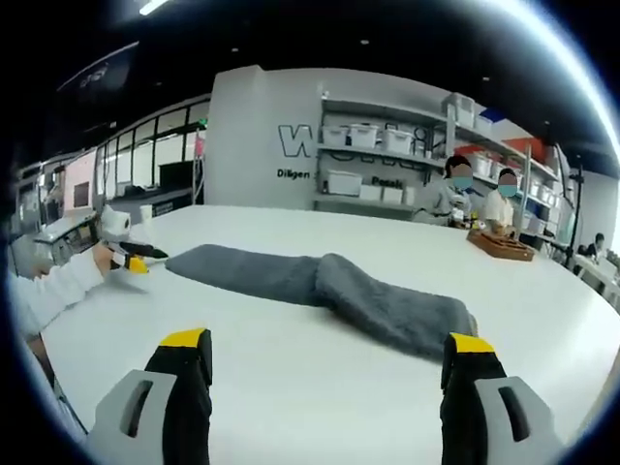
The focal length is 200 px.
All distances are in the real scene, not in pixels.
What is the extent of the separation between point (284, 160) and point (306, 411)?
2810 millimetres

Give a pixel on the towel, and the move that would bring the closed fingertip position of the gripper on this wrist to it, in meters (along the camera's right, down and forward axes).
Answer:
(320, 281), offset (-0.014, 0.008, 0.198)

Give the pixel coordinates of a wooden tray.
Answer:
(499, 244)

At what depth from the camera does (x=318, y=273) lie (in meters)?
0.351

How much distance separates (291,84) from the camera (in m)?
2.222

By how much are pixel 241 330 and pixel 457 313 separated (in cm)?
36.0

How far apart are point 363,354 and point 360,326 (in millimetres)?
57

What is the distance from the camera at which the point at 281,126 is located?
244.6cm

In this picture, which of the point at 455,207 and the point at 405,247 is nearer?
the point at 405,247

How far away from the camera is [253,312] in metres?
0.308

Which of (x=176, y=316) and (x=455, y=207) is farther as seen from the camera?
(x=455, y=207)

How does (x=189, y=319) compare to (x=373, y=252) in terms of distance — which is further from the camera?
(x=373, y=252)

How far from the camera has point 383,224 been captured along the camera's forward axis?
0.964 meters

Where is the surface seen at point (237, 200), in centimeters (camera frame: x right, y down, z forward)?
(-122.3, -60.8, 276.0)

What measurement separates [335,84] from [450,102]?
1.561m

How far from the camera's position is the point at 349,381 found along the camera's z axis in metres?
0.200

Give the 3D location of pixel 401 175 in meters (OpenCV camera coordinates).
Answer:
(1.088, -0.906, 2.563)

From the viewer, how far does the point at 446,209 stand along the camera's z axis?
4.184ft

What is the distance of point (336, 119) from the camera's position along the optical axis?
2365 mm
